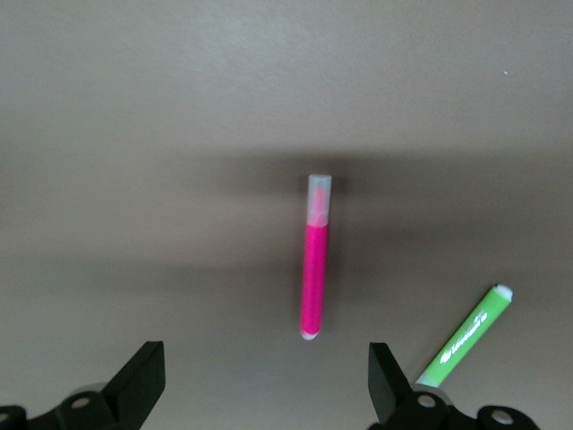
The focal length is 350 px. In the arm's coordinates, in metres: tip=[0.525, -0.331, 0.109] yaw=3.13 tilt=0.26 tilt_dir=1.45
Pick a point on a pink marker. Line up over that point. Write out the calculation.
Pink marker: pixel (314, 269)
Going straight down, the gripper lands at: (279, 251)
Gap right in the picture ≈ 0.027 m
Gap up in the picture ≈ -0.011 m
Picture right, in the arm's axes = (cos(yaw), sin(yaw)) = (cos(3.13), sin(3.13)) = (-1.000, 0.012)
Picture up, in the arm's axes = (-sin(yaw), cos(yaw)) = (-0.012, -1.000)
Move = gap right · picture right + gap up · picture up = 0.027 · (-1.000, 0.012) + (-0.011) · (-0.012, -1.000) = (-0.027, 0.011) m
New position = tip + move = (0.525, -0.331) + (-0.027, 0.011) = (0.498, -0.320) m
Distance to move = √((-0.027)² + 0.011²) = 0.029 m
Lined up before moving (within 0.02 m)? 0.029 ≥ 0.02, so no
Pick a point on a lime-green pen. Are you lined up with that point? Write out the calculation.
Lime-green pen: pixel (466, 337)
Going straight down, the gripper lands at: (279, 251)
Gap right in the picture ≈ 0.147 m
Gap up in the picture ≈ -0.069 m
Picture right, in the arm's axes = (cos(yaw), sin(yaw)) = (cos(3.13), sin(3.13)) = (-1.000, 0.012)
Picture up, in the arm's axes = (-sin(yaw), cos(yaw)) = (-0.012, -1.000)
Move = gap right · picture right + gap up · picture up = 0.147 · (-1.000, 0.012) + (-0.069) · (-0.012, -1.000) = (-0.146, 0.071) m
New position = tip + move = (0.525, -0.331) + (-0.146, 0.071) = (0.379, -0.260) m
Distance to move = √((-0.146)² + 0.071²) = 0.162 m
Lined up (within 0.02 m)? 0.162 ≥ 0.02, so no
